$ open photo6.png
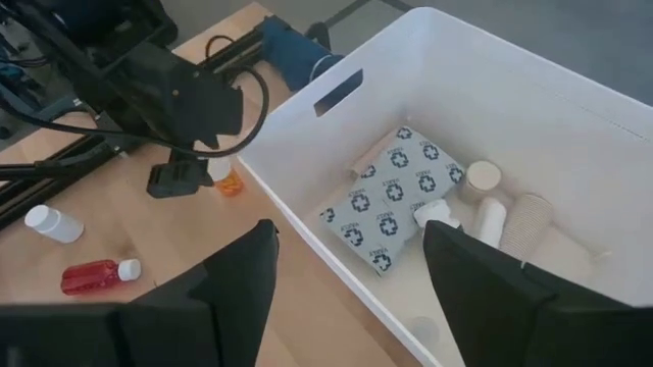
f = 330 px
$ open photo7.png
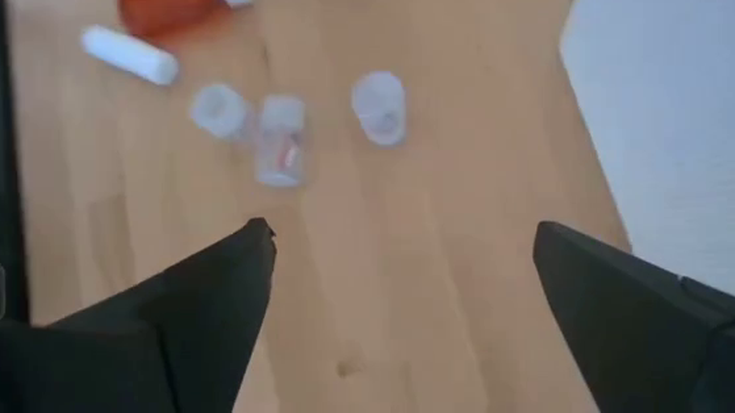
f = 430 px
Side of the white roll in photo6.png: right.
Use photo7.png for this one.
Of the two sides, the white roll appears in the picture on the left.
